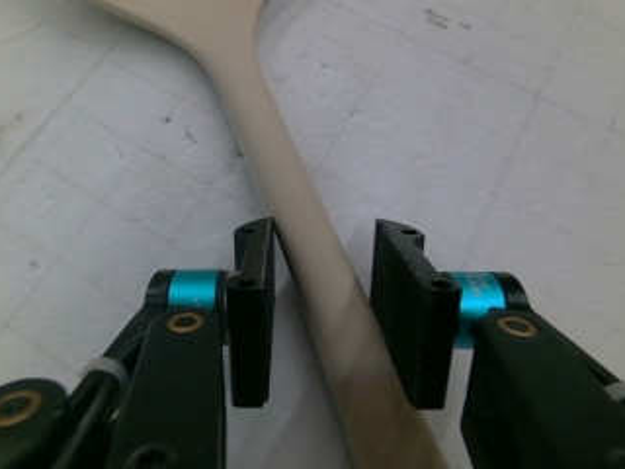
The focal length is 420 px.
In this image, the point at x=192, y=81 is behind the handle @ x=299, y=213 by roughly 3.3 cm.
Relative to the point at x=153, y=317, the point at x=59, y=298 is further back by 3.2 cm.
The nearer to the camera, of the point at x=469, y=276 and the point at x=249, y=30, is the point at x=469, y=276.
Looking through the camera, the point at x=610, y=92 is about 14.1 cm away.
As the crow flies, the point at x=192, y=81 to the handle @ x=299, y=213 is 6.4 cm.
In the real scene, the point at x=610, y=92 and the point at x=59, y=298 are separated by 17.5 cm, point to point.
